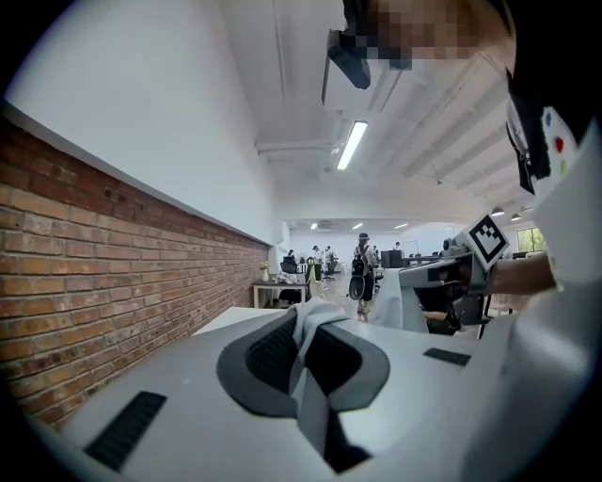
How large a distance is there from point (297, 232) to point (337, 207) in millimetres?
2145

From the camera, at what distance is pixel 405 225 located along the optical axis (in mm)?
4747

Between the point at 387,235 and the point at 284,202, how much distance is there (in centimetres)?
416.2

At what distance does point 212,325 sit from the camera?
665 millimetres

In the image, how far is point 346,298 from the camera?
355.1 centimetres

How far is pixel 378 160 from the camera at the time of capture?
9.656 feet

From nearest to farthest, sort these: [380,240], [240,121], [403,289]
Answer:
1. [403,289]
2. [240,121]
3. [380,240]

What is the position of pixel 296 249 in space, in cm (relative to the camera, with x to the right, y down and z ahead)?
(-1.1, 31.0, 531.9)

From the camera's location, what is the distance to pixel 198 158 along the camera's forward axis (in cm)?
70.8

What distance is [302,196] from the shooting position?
356.0 cm

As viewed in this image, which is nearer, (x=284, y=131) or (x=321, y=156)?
(x=284, y=131)

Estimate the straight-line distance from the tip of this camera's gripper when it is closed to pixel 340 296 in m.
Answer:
4.228

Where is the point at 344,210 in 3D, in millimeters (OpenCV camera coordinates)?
(1232, -811, 3518)

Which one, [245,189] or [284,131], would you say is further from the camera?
[284,131]

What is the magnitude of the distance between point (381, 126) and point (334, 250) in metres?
4.178

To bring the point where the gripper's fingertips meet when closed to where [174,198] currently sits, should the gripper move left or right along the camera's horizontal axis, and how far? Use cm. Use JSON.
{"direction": "left", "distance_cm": 61.7}

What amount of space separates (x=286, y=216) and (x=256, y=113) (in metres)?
2.320

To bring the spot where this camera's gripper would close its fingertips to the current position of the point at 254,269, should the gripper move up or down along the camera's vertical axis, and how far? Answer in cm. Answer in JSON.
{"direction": "down", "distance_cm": 41.8}

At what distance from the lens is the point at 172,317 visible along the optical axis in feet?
2.025

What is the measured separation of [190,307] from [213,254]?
19.58 inches

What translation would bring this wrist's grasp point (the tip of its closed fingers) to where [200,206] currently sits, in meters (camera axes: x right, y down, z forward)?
(-0.616, -0.276, 0.676)

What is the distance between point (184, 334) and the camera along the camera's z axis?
68.2 cm

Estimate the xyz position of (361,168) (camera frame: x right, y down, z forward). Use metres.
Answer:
(1.725, -1.946, 3.358)

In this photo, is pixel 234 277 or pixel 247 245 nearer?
pixel 234 277

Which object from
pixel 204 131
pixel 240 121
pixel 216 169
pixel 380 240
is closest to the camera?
pixel 204 131

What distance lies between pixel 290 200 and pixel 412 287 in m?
3.594

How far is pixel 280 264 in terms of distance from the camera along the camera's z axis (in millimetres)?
3714
